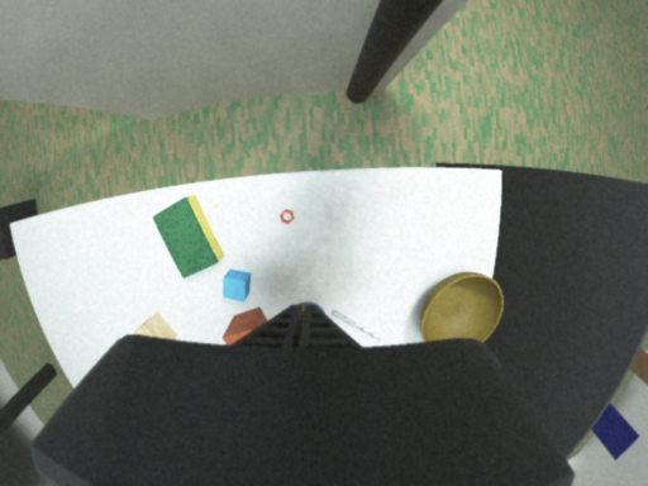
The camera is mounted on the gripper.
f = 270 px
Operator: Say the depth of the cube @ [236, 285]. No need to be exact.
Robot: 334 millimetres
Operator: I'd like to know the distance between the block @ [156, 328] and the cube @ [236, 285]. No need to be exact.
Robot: 170 millimetres
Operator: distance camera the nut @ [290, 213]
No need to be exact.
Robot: 331 millimetres
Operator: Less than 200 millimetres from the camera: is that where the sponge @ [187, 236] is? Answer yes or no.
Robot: no
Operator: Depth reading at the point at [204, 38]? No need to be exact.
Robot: 414 millimetres
